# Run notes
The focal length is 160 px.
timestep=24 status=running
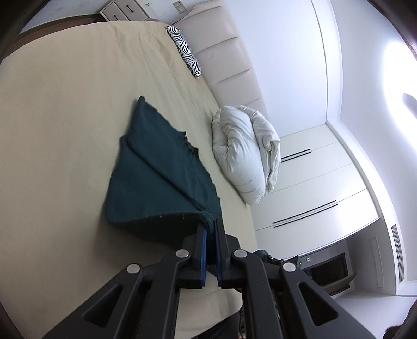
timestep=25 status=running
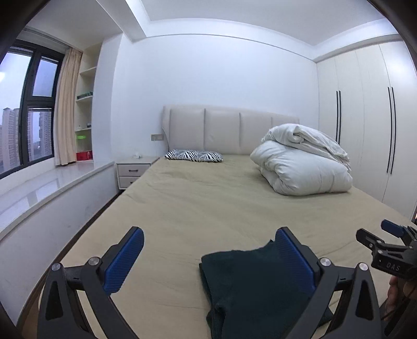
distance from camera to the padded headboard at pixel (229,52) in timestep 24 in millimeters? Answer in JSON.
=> {"value_mm": 1281}
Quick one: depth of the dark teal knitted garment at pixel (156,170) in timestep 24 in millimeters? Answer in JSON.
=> {"value_mm": 320}
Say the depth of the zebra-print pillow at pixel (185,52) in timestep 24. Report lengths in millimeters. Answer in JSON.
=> {"value_mm": 1028}
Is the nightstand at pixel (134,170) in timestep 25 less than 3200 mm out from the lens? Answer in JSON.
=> {"value": true}
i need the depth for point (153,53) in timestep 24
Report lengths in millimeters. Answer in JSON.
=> {"value_mm": 488}
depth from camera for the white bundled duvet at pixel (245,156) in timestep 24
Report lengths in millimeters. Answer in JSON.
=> {"value_mm": 843}
